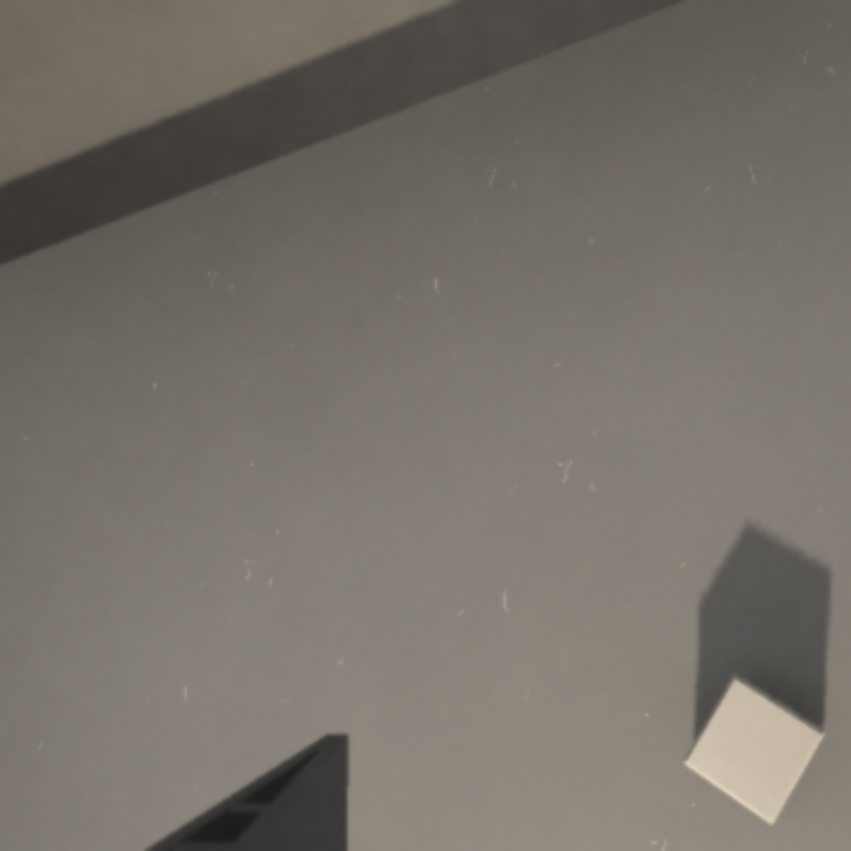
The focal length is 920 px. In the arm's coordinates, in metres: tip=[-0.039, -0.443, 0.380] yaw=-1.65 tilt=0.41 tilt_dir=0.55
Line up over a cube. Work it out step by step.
Cube: at (755, 748)
Spot straight below the gripper: (761, 723)
Error right in the image ≈ -0.003 m
Error up in the image ≈ -0.009 m
Image right, in the arm's axes = (cos(yaw), sin(yaw)) = (cos(-1.65), sin(-1.65)) = (-0.079, -0.997)
Image up, in the arm's axes = (-sin(yaw), cos(yaw)) = (0.997, -0.079)
Move = error right * image right + error up * image up = -0.003 * (-0.079, -0.997) + (-0.009) * (0.997, -0.079) = (-0.009, 0.004) m
Goal = tip + move = (-0.039, -0.443) + (-0.009, 0.004) = (-0.048, -0.439) m
Length of the move = sqrt((-0.009)^2 + 0.004^2) = 0.010 m
Lined up already (within 0.02 m)? 0.010 < 0.02, so yes
